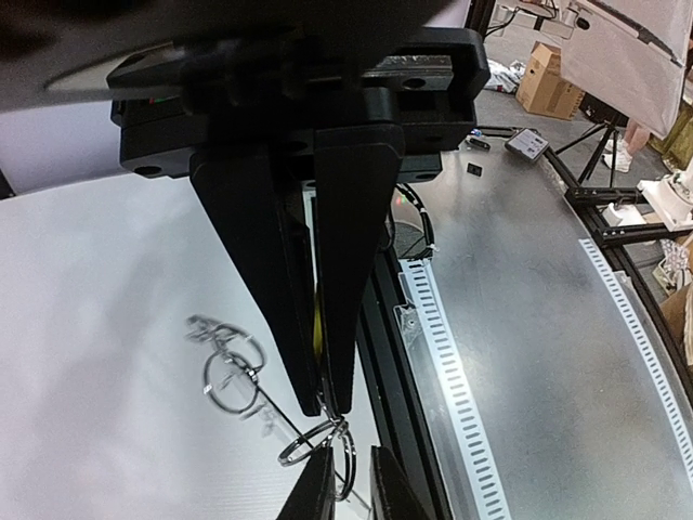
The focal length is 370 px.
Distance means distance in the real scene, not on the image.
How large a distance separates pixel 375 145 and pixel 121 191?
0.671m

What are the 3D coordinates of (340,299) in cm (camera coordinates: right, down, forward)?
(0.0, 0.9, 8.8)

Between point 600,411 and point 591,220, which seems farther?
point 591,220

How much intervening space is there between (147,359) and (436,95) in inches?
18.04

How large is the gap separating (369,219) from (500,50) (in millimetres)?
3897

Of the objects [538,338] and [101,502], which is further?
[538,338]

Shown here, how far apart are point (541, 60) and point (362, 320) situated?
2.880m

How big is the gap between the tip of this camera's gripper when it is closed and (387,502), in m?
0.031

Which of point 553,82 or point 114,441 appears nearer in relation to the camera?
point 114,441

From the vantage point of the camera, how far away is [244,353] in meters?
0.440

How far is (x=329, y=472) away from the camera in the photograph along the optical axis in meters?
0.078

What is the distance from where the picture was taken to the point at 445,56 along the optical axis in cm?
7.7

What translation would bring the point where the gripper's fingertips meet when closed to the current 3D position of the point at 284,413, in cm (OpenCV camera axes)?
(-6.5, 11.9, 30.6)

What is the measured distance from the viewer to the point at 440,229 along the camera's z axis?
58.8 centimetres

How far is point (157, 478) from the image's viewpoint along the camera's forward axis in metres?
0.335

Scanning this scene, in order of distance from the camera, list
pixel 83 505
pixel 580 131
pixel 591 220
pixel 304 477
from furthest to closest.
pixel 580 131 → pixel 591 220 → pixel 83 505 → pixel 304 477

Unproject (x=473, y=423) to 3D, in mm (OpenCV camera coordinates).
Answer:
(164, 195, 401)

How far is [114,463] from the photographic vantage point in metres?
0.335

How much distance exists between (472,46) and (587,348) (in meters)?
0.554

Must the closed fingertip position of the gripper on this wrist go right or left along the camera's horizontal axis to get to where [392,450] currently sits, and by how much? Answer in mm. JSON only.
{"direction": "right", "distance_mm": 59}

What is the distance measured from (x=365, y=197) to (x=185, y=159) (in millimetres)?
46

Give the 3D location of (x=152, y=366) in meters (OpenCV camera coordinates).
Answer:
(-0.234, 0.132, 0.415)

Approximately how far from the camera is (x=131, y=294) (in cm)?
47.4

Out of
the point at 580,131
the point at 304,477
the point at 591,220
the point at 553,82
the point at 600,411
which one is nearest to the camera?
the point at 304,477

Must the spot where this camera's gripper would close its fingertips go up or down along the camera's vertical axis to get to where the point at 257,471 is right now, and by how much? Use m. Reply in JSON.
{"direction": "down", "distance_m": 0.175}

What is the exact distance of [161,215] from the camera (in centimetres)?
56.7

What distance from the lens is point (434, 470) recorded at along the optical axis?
1.201ft
